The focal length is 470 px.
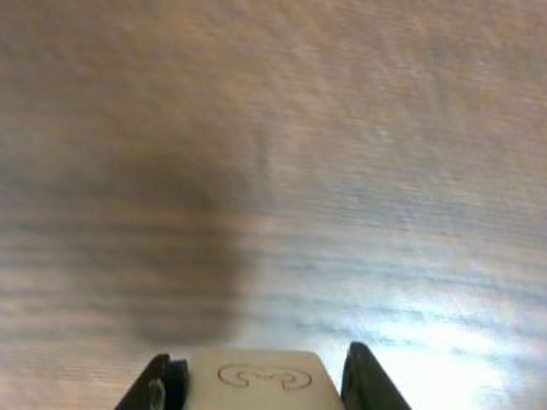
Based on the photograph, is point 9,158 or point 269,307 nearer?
point 9,158

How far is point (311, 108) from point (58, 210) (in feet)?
0.216

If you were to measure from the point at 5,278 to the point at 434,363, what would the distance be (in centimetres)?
12.0

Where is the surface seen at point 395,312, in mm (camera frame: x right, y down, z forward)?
(34, 30, 133)

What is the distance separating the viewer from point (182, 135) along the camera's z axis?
0.111 m

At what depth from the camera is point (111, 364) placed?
0.119 m

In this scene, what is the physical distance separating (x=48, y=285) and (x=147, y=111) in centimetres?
4.9

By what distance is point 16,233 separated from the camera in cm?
10.7

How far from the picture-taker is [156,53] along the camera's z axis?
0.106m

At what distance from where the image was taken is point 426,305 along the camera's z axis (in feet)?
0.441

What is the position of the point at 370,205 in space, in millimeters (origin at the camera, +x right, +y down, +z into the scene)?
(25, 0, 125)

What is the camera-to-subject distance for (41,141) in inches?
4.12

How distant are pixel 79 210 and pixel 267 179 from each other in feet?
0.151

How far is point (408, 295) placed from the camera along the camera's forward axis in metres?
0.133

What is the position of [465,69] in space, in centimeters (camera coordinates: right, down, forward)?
(4.9, -3.5, 12.2)

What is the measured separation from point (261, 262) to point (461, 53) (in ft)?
0.241

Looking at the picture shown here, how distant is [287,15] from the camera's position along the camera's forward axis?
0.110m

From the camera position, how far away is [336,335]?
0.428ft

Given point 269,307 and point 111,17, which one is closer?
point 111,17

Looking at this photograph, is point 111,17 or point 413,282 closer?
point 111,17

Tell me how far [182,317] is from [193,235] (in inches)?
0.88
